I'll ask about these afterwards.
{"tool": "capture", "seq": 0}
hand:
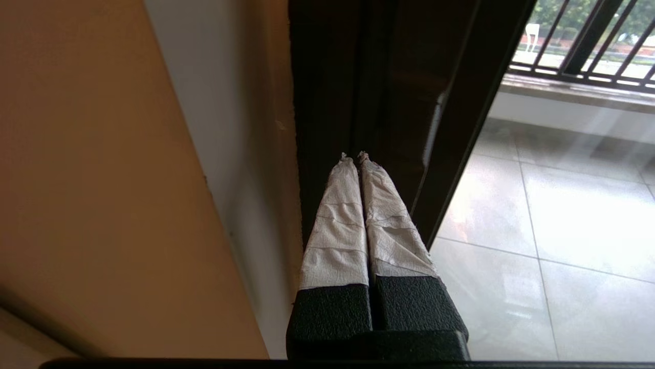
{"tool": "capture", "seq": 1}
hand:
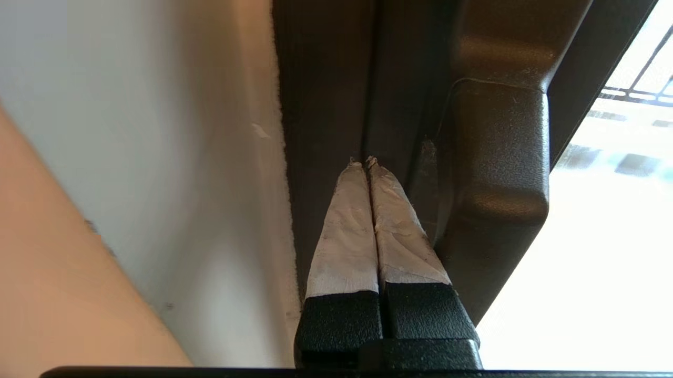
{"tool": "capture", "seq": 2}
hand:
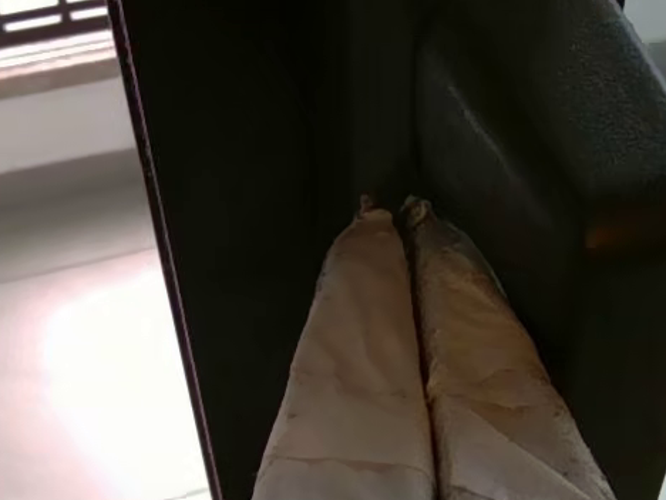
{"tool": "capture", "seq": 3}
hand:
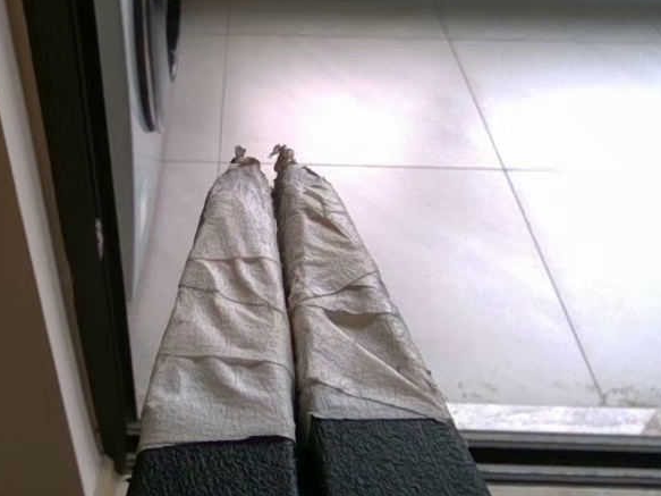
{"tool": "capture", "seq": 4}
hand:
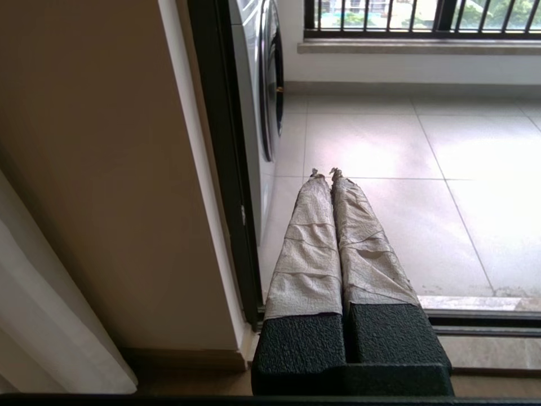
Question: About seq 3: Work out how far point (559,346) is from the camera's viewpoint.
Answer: About 4.3 ft.

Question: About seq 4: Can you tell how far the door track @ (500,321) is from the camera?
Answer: That's 3.1 ft.

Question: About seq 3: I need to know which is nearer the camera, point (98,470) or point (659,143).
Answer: point (98,470)

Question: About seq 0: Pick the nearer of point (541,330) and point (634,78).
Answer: The closer one is point (541,330).

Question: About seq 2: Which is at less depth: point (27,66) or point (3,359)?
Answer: Point (3,359) is closer.

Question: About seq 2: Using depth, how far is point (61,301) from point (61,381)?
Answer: I'd say 0.6 ft.

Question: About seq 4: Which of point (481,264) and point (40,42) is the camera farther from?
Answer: Point (481,264) lies farther out.

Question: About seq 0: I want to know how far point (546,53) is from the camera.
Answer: Its depth is about 5.6 ft.

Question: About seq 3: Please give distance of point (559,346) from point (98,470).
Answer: roughly 2.6 ft

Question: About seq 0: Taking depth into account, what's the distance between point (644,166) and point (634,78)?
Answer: Around 1.5 ft, point to point.

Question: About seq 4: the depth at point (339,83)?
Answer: Looks like 7.1 ft.

